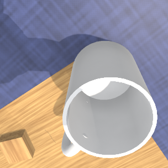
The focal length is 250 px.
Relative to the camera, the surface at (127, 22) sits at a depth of 27 centimeters.
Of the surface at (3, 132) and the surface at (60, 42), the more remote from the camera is the surface at (3, 132).
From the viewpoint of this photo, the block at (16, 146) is 31 centimeters away.
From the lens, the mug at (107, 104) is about 29 centimeters away.
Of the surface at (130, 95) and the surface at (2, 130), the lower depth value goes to the surface at (130, 95).
